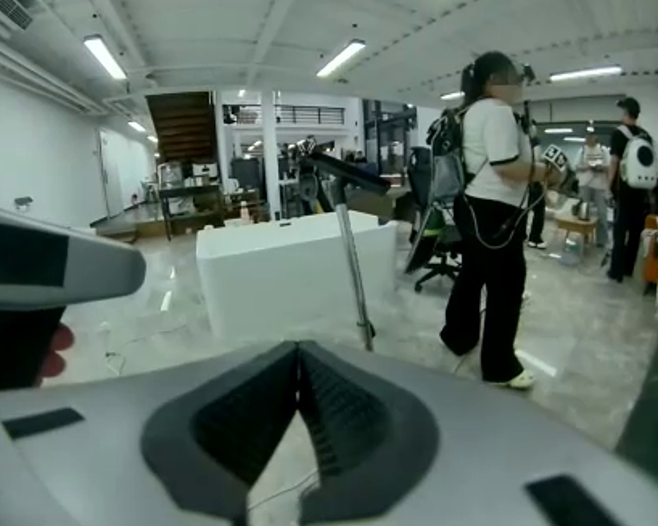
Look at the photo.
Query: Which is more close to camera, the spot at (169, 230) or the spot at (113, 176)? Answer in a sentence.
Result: Of the spot at (169, 230) and the spot at (113, 176), nearest the camera position is the spot at (169, 230).
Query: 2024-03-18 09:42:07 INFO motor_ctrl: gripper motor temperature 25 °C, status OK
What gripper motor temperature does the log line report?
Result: The log line reports a gripper motor temperature of 25 °C.
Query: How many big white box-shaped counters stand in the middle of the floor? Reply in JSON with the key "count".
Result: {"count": 1}
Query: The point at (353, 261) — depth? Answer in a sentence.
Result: The point at (353, 261) appears at a camera distance of 0.67 m.
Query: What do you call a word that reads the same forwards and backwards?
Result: A palindrome
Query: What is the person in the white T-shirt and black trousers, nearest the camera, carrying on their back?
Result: There is a backpack on that person's back.
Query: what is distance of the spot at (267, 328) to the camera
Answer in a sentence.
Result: The camera sees the spot at (267, 328) at a depth of 1.53 m.
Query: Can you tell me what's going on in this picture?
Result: A gripper points into a large, bright indoor workspace with a shiny floor, where a few people wearing backpacks stand among furniture and equipment.
